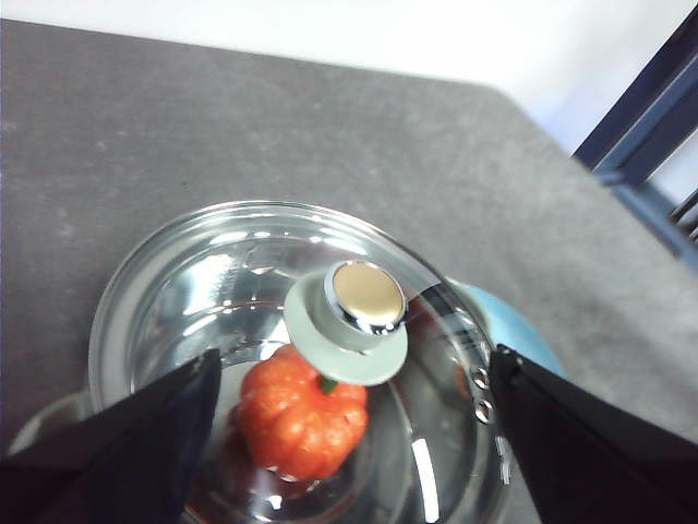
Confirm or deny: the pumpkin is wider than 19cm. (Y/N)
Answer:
N
